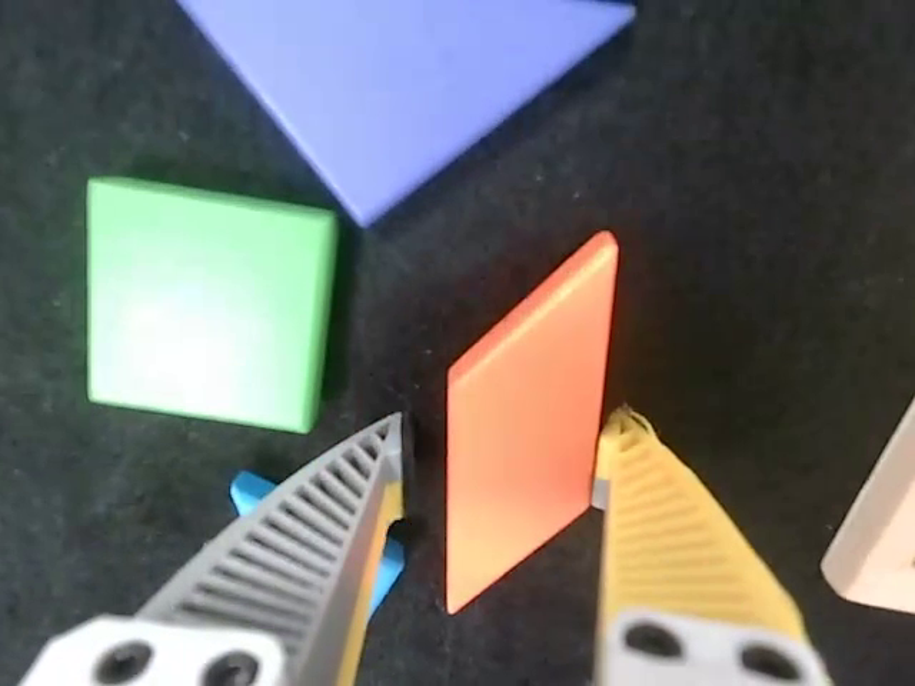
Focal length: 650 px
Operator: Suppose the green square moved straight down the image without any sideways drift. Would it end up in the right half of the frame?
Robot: no
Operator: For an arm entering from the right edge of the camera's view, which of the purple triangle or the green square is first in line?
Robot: the purple triangle
